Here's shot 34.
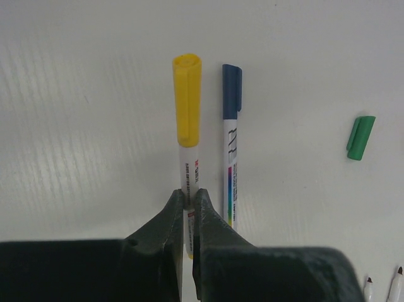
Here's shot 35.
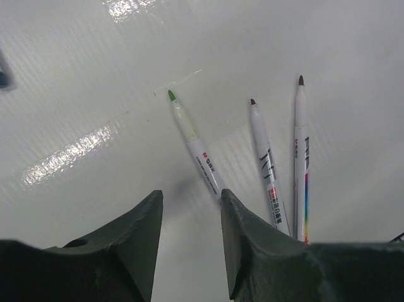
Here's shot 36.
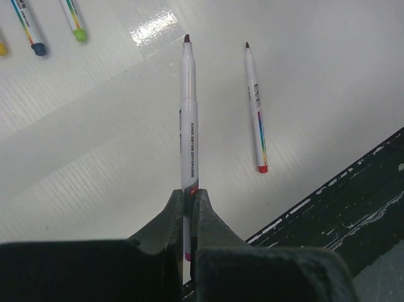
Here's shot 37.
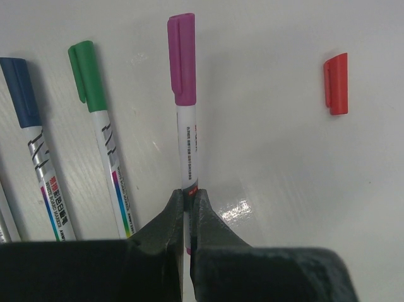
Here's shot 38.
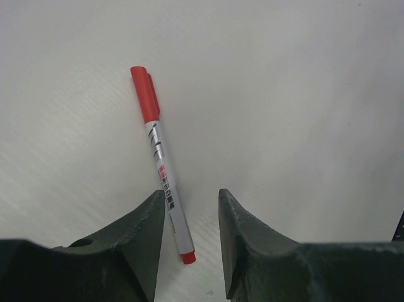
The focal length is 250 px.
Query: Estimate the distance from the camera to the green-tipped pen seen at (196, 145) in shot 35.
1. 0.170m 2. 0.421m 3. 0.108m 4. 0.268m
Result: 1
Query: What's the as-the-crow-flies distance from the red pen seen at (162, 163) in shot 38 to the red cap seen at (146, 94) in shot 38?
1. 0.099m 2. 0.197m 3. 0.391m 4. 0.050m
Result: 4
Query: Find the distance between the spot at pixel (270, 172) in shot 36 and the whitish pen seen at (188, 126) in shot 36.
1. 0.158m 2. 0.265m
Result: 1
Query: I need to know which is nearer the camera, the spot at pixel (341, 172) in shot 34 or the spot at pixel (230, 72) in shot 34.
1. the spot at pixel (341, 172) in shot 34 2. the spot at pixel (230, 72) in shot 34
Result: 2
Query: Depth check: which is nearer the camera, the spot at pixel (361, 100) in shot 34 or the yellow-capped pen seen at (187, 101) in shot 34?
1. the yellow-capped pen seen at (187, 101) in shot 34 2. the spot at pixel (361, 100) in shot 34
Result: 1
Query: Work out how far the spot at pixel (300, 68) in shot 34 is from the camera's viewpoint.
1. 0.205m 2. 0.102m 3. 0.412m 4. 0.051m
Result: 1
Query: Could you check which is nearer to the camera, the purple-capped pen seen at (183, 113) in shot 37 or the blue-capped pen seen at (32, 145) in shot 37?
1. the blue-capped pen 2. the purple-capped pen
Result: 2
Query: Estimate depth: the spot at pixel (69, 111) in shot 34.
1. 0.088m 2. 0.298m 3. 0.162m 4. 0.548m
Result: 3
